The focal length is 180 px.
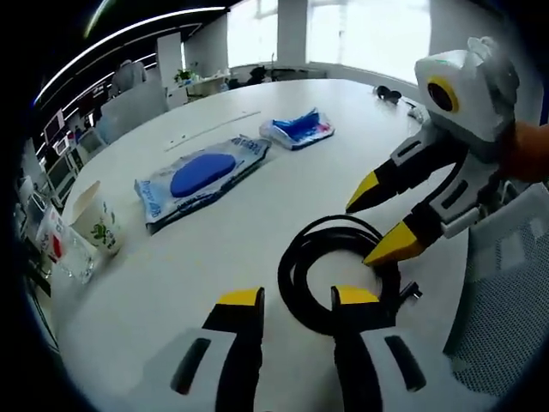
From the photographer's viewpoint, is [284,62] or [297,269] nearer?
[297,269]

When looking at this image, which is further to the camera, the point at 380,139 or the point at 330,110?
the point at 330,110

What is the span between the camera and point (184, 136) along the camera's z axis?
38.2cm

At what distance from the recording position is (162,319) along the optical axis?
0.372ft

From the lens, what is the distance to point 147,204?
0.609 feet

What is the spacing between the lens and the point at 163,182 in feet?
0.752

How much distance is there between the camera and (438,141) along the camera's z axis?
0.107 metres

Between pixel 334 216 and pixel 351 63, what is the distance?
8.580 feet

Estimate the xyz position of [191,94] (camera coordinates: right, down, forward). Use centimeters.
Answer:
(-281.3, -327.5, 375.0)

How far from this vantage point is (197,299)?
0.134 metres

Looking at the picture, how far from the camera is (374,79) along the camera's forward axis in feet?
5.433

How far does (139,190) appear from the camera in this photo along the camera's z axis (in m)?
0.196

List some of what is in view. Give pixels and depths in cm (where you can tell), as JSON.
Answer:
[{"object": "coiled black cable", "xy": [343, 273]}, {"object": "paper cup", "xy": [96, 219]}, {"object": "smaller blue packet", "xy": [298, 129], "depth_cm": 33.3}, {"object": "grey mesh chair", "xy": [506, 318]}]

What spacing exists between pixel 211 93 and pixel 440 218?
4324 millimetres

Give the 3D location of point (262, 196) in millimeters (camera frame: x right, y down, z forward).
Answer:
(-37, -18, 222)

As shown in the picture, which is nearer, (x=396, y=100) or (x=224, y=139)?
(x=224, y=139)

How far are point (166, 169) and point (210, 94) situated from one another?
13.257 ft

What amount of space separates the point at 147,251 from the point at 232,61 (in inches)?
180.22
